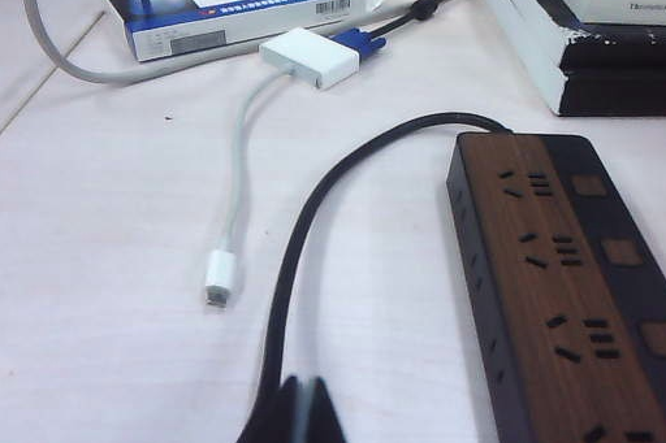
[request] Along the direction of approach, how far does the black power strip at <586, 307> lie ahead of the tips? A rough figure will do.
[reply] Roughly 0.10m
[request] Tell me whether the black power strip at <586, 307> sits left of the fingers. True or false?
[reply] False
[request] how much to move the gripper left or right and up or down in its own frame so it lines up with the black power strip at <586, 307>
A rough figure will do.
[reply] Right by 0.09m; down by 0.08m
